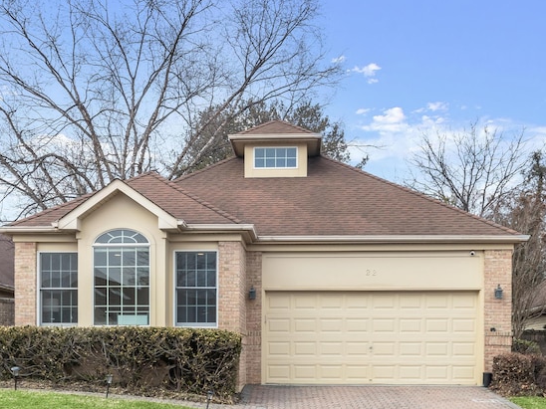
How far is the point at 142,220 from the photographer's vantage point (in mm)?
14811

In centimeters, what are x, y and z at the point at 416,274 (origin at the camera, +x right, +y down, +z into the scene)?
(330, 160, 1669)

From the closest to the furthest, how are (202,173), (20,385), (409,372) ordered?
(20,385) → (409,372) → (202,173)

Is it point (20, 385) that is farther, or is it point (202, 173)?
point (202, 173)

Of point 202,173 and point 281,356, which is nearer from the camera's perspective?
point 281,356

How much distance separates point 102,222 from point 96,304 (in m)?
1.67

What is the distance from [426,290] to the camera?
16663 mm

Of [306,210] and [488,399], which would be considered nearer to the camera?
[488,399]

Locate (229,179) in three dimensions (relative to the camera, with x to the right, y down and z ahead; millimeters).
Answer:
(-1147, -659, 19226)

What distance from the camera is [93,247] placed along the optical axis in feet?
48.8

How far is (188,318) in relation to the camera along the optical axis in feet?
49.6

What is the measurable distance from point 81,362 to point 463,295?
28.3 ft

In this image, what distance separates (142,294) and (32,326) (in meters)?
2.22

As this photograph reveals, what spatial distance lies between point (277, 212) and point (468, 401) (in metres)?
6.22

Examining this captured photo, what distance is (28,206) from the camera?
24985mm

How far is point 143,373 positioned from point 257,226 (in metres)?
4.87

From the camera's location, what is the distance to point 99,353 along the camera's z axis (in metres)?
13.5

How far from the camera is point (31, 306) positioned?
15281 millimetres

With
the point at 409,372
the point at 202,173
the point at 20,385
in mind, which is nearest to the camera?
the point at 20,385

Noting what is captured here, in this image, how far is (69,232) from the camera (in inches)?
597

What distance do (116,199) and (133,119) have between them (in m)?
13.1

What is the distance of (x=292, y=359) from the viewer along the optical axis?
16603 mm

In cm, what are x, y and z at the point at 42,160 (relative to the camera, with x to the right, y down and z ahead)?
(-799, -152, 2508)
